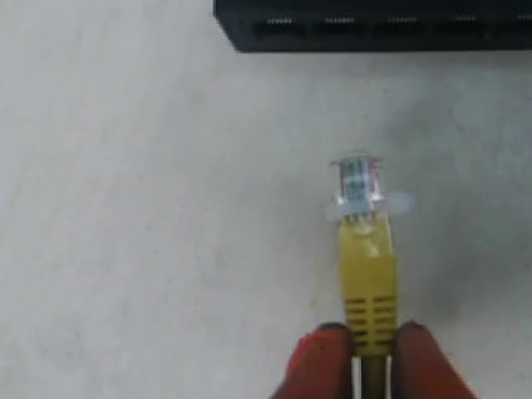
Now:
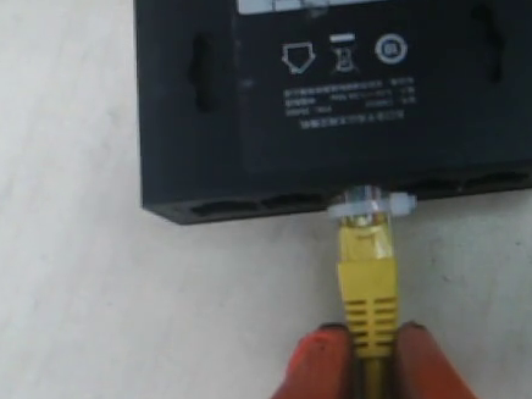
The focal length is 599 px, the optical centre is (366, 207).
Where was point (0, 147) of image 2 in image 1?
out of view
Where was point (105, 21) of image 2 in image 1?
out of view
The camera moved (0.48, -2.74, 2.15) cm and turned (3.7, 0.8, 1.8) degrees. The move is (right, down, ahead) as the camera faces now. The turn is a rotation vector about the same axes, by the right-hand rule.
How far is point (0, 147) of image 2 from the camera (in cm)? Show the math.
Match in image 1: out of view, so can't triangulate
Depth by eye ≈ 13.8 cm
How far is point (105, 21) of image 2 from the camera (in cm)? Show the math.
Match in image 1: out of view, so can't triangulate
Depth by eye ≈ 14.3 cm
